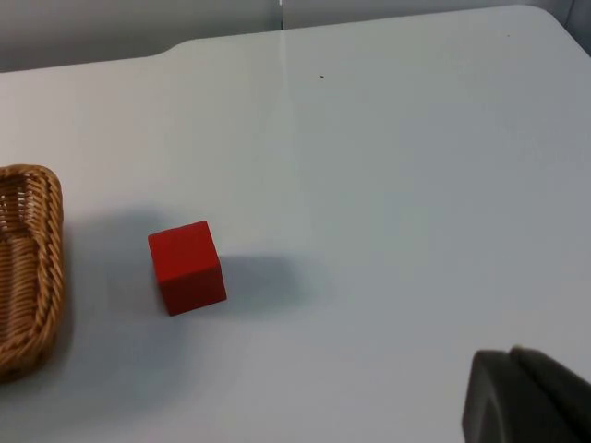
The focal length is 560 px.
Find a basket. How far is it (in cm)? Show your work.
Pixel: (28, 268)
Edge pixels: (32, 165), (32, 370)
Size in pixels = 370 - 165 = 205 px
Actual size ≈ 17.5 cm
Depth = focal length × actual size / size in pixels = 560 × 17.5 / 205 = 47.8 cm
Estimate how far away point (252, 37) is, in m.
0.75
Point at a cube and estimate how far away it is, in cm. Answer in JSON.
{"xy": [186, 266], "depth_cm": 43.2}
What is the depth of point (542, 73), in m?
0.67
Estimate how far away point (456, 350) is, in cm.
43.3
